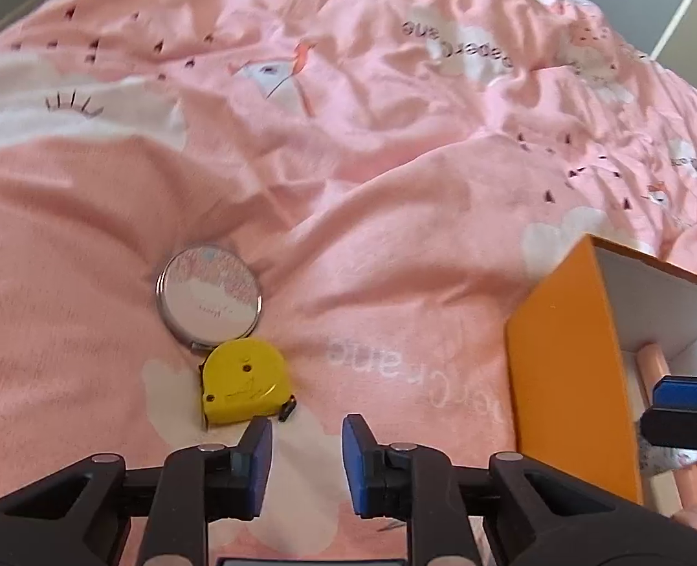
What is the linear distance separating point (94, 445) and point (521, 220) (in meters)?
0.359

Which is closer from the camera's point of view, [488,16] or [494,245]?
[494,245]

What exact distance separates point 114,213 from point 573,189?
413 mm

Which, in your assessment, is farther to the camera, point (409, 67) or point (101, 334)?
point (409, 67)

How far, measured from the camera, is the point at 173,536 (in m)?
0.063

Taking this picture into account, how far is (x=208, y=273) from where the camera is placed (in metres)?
0.312

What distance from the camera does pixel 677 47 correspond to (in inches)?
64.22

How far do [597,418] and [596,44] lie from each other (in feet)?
2.818

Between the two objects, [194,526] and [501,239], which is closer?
[194,526]

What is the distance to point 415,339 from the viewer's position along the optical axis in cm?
32.1

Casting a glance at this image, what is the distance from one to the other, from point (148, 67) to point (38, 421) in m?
0.384

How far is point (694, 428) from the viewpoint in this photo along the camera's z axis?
0.144m

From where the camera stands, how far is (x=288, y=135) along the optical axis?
1.258 feet

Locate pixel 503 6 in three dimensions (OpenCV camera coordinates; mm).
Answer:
(248, -434, 641)

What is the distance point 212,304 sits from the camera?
0.306 meters

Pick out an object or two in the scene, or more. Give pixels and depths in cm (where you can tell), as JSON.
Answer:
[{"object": "orange box", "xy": [562, 372], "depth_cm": 28.7}, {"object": "duvet", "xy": [374, 127], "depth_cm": 42.4}, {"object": "round silver compact mirror", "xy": [210, 297]}, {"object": "yellow tape measure", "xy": [243, 379], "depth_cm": 28.1}]

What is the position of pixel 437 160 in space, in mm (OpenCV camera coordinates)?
(75, -103, 394)

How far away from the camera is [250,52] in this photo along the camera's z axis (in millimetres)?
472
